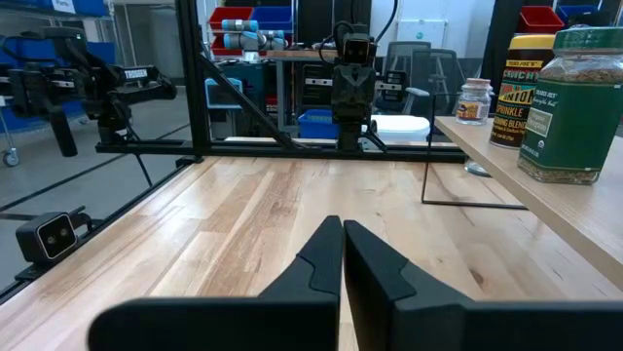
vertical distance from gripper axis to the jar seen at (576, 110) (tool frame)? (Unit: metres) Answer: Up: 0.024 m
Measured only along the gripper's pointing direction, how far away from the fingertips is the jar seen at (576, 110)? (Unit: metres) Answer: Around 0.124 m
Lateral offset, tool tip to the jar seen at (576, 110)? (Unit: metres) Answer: Right: 0.172 m
